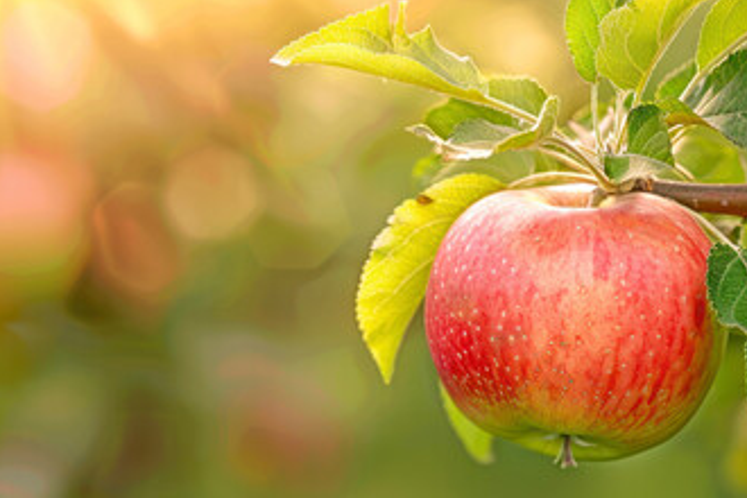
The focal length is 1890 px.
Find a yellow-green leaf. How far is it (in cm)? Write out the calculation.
Location: (388, 53)
Opposite edges: (290, 44), (485, 80)
Apparent span = √((485 - 290)² + (80 - 44)²) = 198 px
Real span ≈ 5.3 cm
Distance from the camera = focal length × real span / apparent span = 1890 × 5.3 / 198 = 50.6 cm
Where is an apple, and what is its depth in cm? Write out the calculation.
Location: (573, 320)
Opposite edges: (428, 281), (718, 358)
Apparent span = √((718 - 428)² + (358 - 281)²) = 300 px
Real span ≈ 8.3 cm
Distance from the camera = focal length × real span / apparent span = 1890 × 8.3 / 300 = 52.3 cm
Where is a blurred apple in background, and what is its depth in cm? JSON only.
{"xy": [16, 218], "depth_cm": 90.6}
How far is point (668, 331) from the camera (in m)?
0.519
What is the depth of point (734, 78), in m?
0.516
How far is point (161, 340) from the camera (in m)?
0.925
